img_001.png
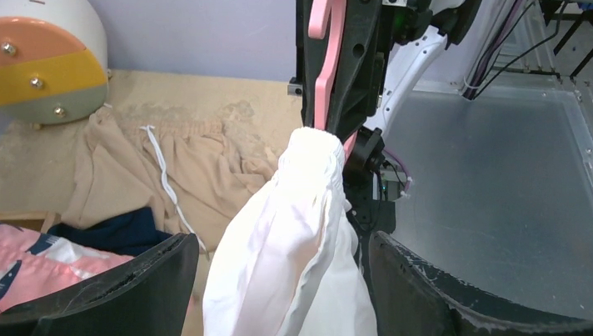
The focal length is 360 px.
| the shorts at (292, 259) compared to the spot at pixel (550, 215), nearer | the shorts at (292, 259) |
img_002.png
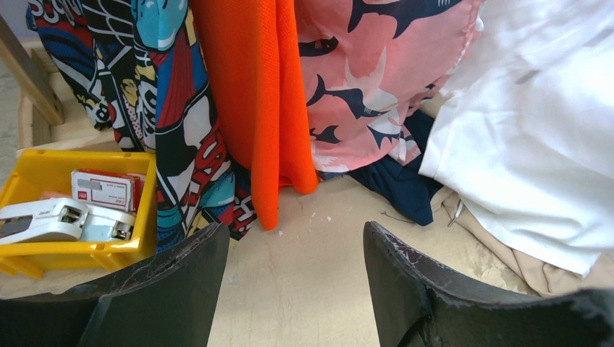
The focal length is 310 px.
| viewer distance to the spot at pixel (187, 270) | 10 cm |
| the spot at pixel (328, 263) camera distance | 40 cm |
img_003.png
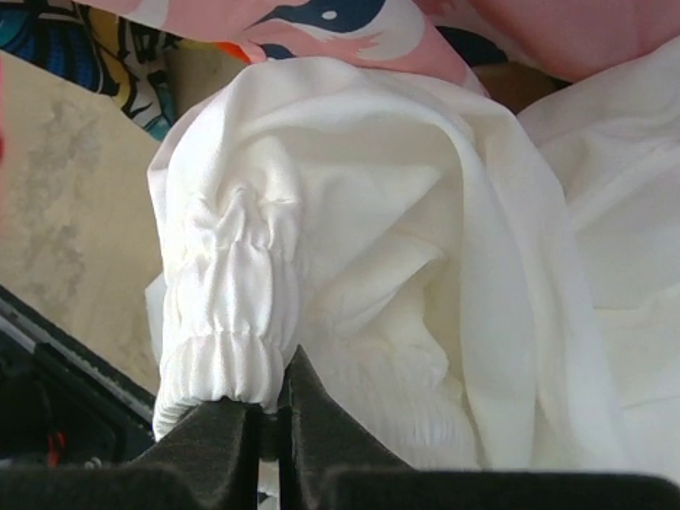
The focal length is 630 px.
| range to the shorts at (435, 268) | 17 cm |
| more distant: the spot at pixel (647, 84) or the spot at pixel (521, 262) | the spot at pixel (647, 84) |
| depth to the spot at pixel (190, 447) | 8 cm |
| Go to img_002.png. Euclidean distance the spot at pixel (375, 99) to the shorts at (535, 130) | 23 cm |
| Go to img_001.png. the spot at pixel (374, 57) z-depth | 26 cm |
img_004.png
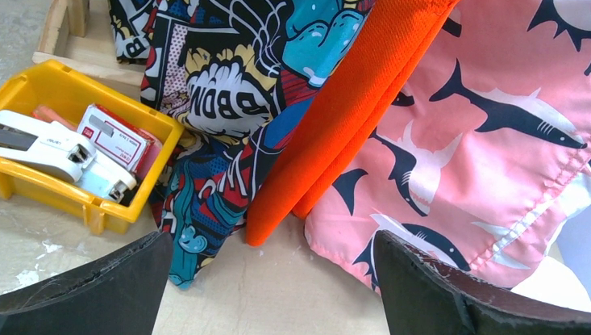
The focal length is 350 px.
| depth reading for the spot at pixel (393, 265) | 12 cm |
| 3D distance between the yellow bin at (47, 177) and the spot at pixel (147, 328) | 23 cm |
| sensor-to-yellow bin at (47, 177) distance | 28 cm |
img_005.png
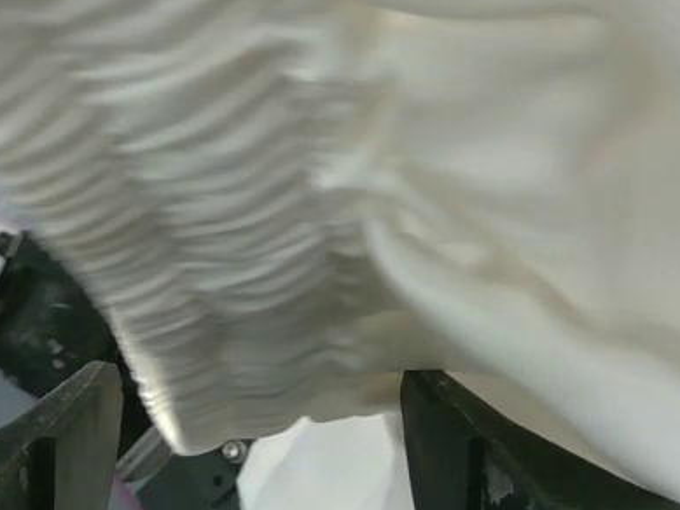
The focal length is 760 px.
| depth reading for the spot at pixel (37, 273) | 36 cm |
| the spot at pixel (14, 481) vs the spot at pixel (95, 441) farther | the spot at pixel (95, 441) |
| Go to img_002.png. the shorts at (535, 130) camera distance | 40 cm |
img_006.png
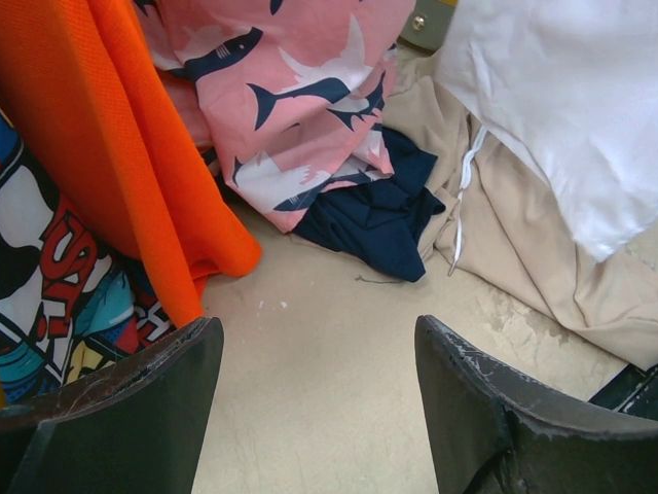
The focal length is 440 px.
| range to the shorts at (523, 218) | 51 cm |
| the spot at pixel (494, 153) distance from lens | 59 cm |
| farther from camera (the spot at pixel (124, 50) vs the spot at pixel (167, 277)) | the spot at pixel (167, 277) |
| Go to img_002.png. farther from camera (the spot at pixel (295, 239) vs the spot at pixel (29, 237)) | the spot at pixel (295, 239) |
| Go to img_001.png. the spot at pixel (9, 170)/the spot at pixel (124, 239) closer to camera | the spot at pixel (124, 239) |
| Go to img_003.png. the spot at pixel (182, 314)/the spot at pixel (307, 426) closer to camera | the spot at pixel (307, 426) |
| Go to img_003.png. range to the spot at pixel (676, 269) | 23 cm |
